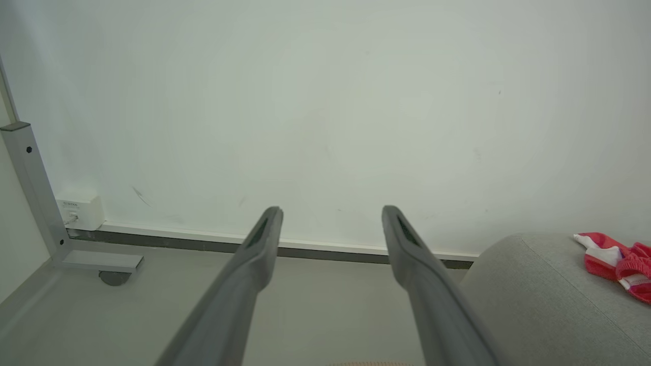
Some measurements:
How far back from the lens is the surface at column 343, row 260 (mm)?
840
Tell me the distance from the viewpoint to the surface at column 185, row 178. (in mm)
642
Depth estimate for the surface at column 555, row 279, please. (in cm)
44.8
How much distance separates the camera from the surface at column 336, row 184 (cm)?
69.7
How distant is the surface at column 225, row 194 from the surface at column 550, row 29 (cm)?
90.9
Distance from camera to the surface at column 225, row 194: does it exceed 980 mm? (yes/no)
No
